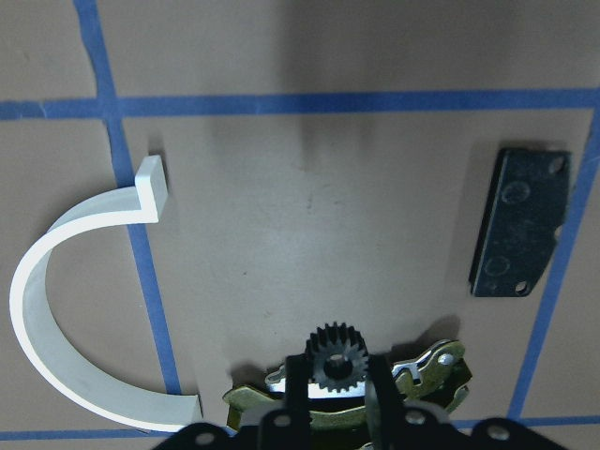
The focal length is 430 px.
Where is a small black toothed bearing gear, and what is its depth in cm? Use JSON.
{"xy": [336, 349], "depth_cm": 15.3}
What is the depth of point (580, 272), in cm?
25.9
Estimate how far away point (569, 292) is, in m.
0.266
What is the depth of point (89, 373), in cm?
27.9
